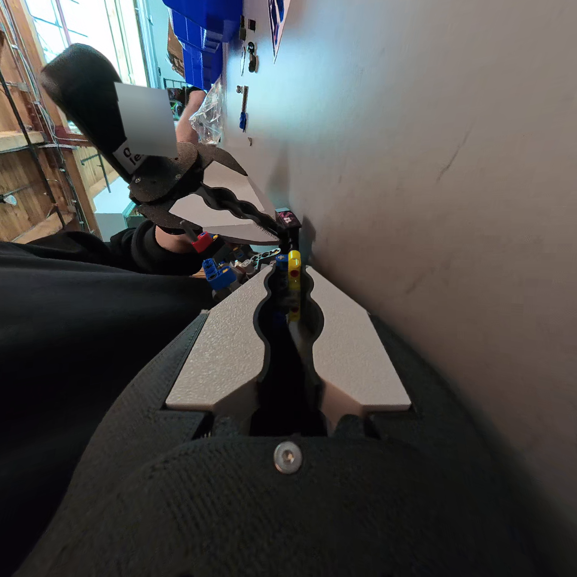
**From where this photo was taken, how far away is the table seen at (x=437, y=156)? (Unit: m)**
Looking through the camera, the table seen at (x=437, y=156) is about 0.075 meters away.

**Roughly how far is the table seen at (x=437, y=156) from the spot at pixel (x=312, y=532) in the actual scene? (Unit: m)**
The estimated distance from the spot at pixel (x=312, y=532) to the table seen at (x=437, y=156) is 0.098 meters.

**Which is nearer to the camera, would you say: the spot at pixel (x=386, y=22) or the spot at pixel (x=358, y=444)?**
Of the two, the spot at pixel (x=386, y=22) and the spot at pixel (x=358, y=444), the one nearest the camera is the spot at pixel (x=358, y=444).

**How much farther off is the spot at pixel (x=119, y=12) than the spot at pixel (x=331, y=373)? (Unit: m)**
The front-to-back separation from the spot at pixel (x=331, y=373) back to the spot at pixel (x=119, y=12) is 4.189 meters.

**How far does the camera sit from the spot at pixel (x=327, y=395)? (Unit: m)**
From the lens, the spot at pixel (x=327, y=395) is about 0.069 meters away.

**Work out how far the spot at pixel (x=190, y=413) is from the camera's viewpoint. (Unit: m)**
From the lens, the spot at pixel (x=190, y=413) is about 0.061 meters away.

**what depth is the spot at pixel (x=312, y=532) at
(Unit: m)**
The distance from the camera to the spot at pixel (x=312, y=532) is 0.040 meters.

